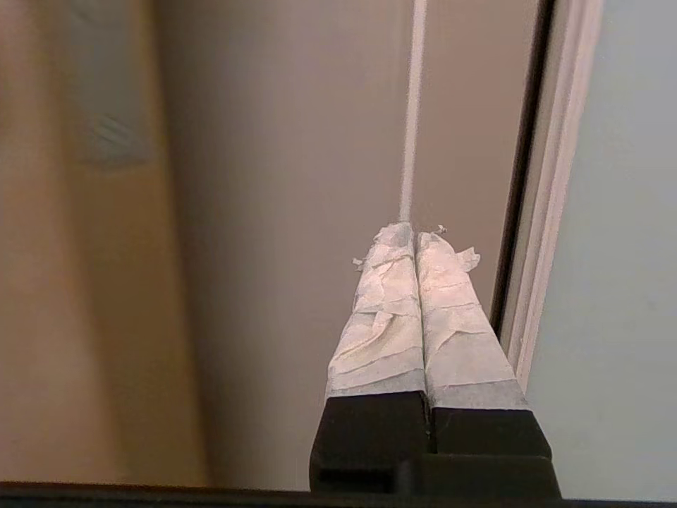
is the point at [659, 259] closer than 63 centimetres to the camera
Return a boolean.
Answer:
True
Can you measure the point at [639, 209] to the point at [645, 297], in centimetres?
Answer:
9.5 centimetres.
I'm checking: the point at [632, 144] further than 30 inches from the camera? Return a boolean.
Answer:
False
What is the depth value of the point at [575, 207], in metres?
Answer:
0.423 metres.
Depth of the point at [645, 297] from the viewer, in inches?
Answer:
17.5 inches.
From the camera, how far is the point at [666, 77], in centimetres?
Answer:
36.7 centimetres.
